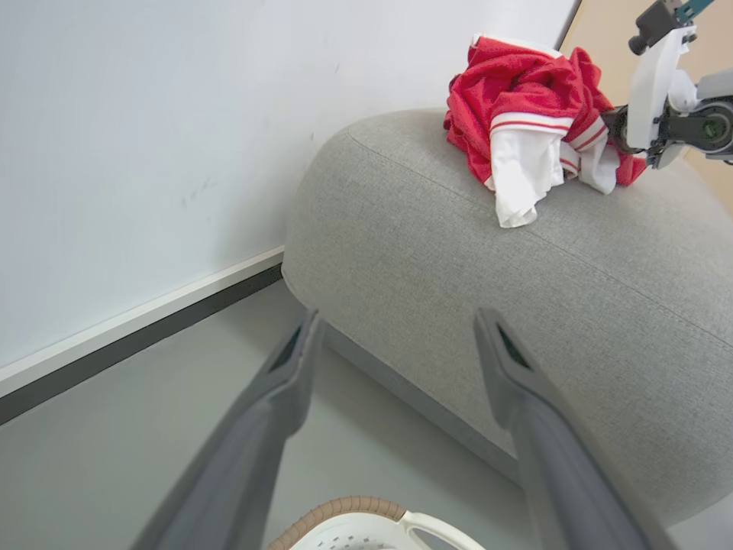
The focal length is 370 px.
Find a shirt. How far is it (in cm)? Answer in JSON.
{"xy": [527, 100], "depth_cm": 33.6}
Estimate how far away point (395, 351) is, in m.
0.43
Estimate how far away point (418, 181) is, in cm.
37.7
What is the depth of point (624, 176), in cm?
39.8
